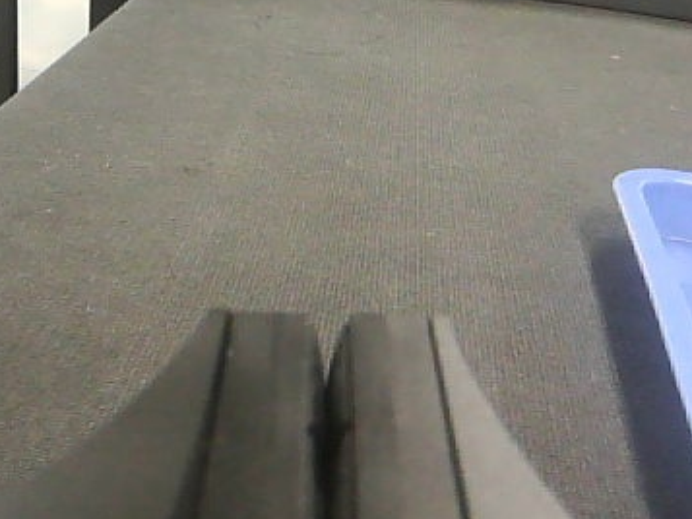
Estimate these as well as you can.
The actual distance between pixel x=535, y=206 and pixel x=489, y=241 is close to 0.056 m.
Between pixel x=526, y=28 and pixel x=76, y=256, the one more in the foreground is pixel x=76, y=256.
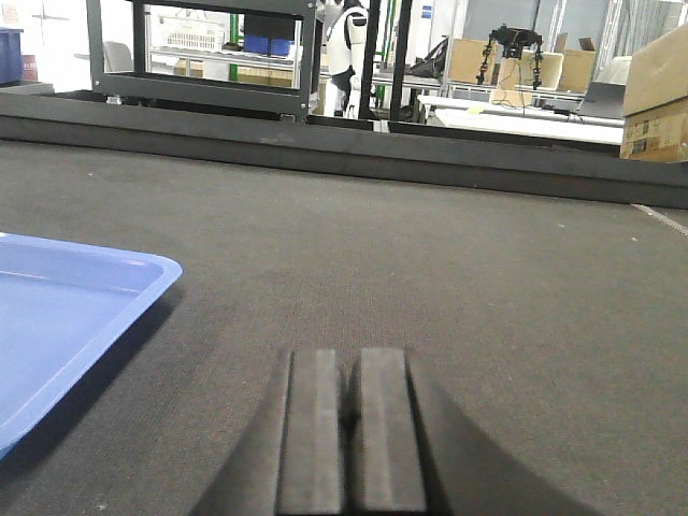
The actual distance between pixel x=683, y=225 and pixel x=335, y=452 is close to 0.944 m.
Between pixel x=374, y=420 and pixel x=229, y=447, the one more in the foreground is pixel x=374, y=420.
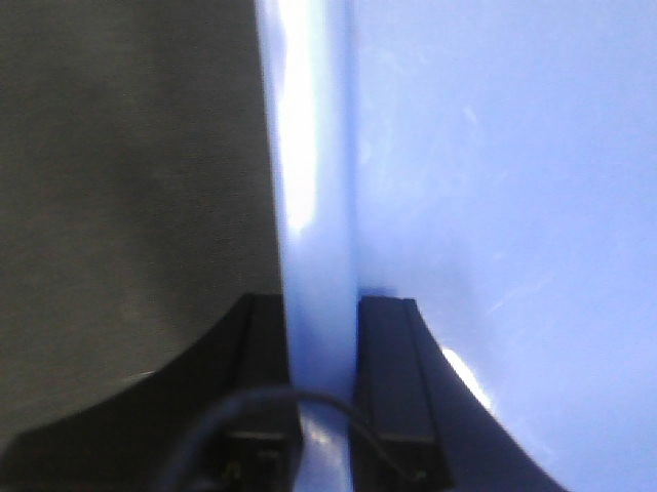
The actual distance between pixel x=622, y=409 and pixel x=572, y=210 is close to 0.062 m.
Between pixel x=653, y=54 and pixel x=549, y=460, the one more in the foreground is pixel x=653, y=54.
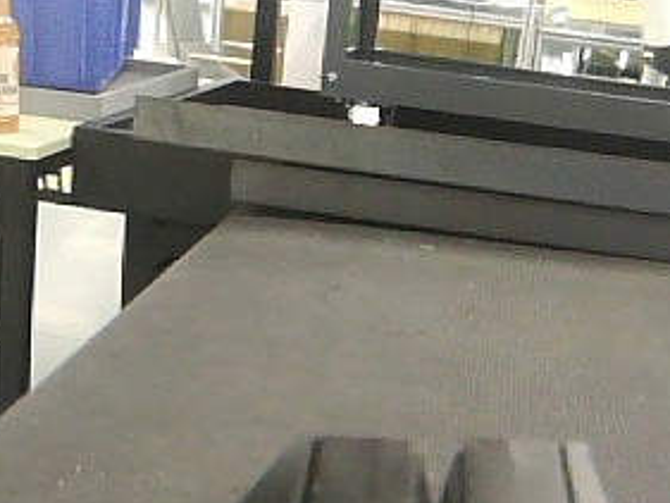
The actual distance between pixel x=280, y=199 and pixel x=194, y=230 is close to 0.083 m.
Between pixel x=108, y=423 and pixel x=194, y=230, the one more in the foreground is pixel x=108, y=423.
